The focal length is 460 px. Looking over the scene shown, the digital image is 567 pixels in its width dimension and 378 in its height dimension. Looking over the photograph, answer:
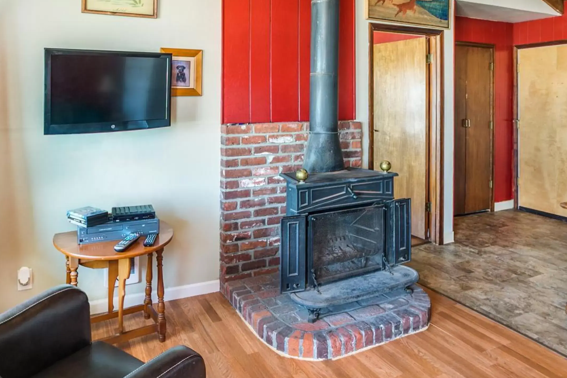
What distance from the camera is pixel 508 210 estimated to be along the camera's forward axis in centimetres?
571

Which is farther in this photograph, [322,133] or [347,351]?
[322,133]

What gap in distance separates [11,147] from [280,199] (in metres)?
1.70

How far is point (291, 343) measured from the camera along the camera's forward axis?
2.37 meters

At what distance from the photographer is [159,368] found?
124 centimetres

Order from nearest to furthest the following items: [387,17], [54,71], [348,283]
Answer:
1. [54,71]
2. [348,283]
3. [387,17]

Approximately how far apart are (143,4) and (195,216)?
52.9 inches

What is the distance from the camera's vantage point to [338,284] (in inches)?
108

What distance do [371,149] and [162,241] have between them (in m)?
1.91

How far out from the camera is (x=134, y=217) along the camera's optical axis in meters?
2.44

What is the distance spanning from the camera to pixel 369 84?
3591 millimetres

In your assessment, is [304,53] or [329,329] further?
[304,53]

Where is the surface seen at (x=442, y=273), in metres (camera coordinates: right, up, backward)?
(1.21, -0.64, -3.61)

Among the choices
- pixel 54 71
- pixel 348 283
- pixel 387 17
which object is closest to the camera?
pixel 54 71

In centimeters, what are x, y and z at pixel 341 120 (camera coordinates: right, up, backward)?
(43, 51, -348)

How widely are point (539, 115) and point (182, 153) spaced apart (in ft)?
14.3

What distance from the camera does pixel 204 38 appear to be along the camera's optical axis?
291 cm

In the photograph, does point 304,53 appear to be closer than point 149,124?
No

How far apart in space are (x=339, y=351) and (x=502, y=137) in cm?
423

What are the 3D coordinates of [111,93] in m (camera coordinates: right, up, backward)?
(-0.94, 0.53, -2.48)

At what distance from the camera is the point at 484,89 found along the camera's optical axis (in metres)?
5.41

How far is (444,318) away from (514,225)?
2.69m

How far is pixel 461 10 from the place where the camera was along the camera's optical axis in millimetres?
4608
